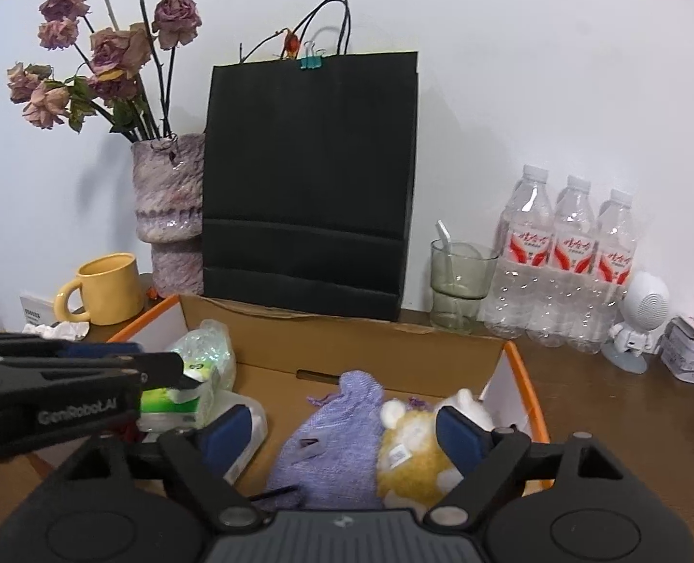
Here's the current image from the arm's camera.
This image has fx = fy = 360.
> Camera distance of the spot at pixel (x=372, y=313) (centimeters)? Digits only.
41.4
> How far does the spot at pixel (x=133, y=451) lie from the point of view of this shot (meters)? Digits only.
0.072
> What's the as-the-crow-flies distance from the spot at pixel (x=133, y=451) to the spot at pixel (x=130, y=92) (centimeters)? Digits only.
44.2
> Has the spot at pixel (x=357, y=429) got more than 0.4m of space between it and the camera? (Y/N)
N
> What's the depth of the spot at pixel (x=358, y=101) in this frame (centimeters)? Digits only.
34.4
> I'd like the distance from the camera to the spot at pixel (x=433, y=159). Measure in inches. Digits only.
17.8
